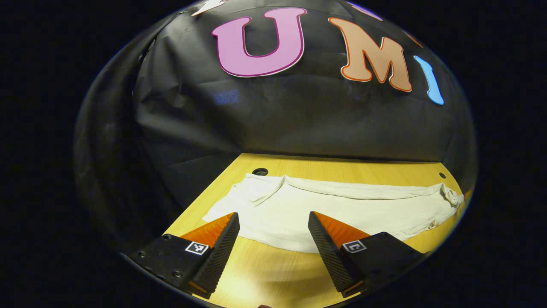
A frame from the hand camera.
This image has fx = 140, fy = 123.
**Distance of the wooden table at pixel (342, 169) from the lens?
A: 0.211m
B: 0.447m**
B: 0.447m

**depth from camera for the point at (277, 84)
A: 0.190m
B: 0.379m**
B: 0.379m

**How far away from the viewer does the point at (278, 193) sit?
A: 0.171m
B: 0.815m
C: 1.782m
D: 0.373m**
D: 0.373m

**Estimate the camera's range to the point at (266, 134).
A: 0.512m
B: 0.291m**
A: 0.512m

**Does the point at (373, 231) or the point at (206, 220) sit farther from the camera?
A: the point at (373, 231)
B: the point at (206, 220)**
B: the point at (206, 220)

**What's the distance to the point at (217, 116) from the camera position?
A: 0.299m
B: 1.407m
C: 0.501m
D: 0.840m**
C: 0.501m

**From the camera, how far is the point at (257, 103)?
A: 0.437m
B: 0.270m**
A: 0.437m

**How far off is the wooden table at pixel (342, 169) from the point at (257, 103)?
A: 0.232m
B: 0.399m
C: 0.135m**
B: 0.399m

